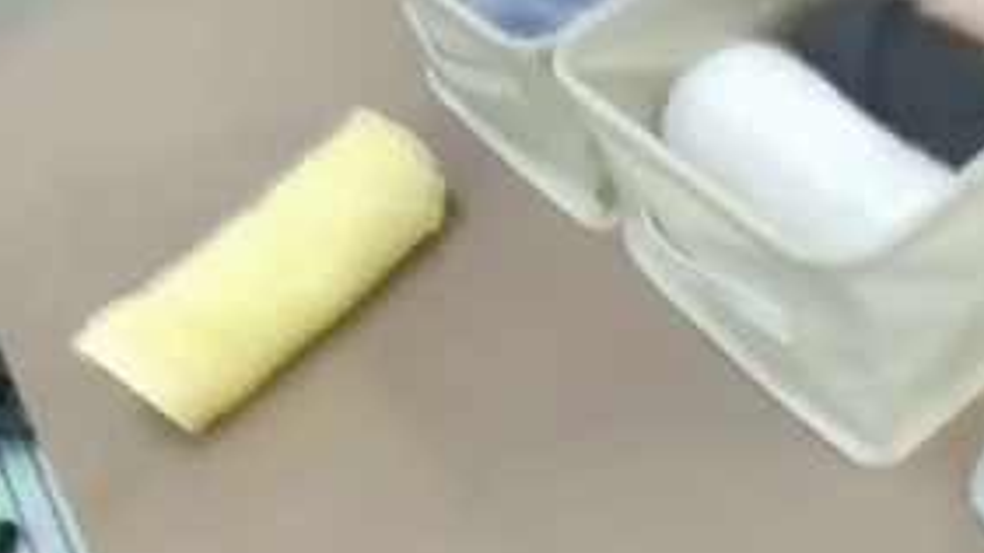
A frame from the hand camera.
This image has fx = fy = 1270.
### Which way along the image's horizontal axis does the yellow roll at <201, 337> need to go to meet the white roll at <754, 117>? Reply with left or right.
right

### Estimate the width of the yellow roll at <201, 337>: is it below 0.18 metres? True or false?
true

### With the white roll at <754, 117> as the reference, is the yellow roll at <201, 337> down or up on screen?
down

